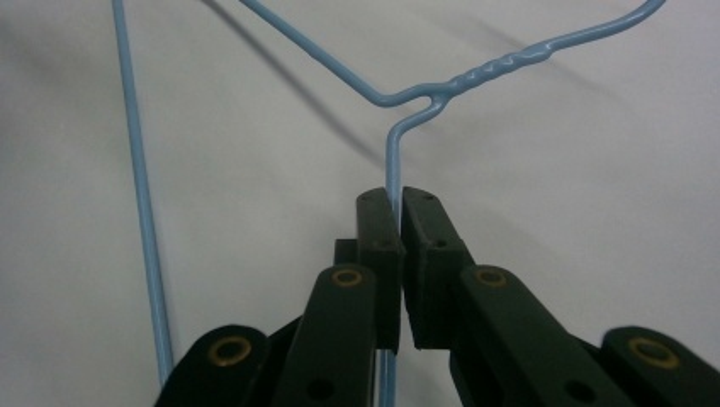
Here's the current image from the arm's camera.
Between point x=123, y=340 and point x=197, y=133, the one that lies farther from the camera is point x=197, y=133.
From point x=160, y=148 to point x=527, y=301 it is 150 mm.
Of the two, point x=406, y=50 and point x=527, y=301, the one nearest the camera is point x=527, y=301.
The camera sees point x=685, y=146 at a depth of 145 mm.
Seen from the camera, point x=160, y=148 lies at a depth of 154 mm.
The range from the camera to point x=303, y=173 is 148 mm.
distance from point x=303, y=173 to point x=685, y=146 is roughly 151 mm
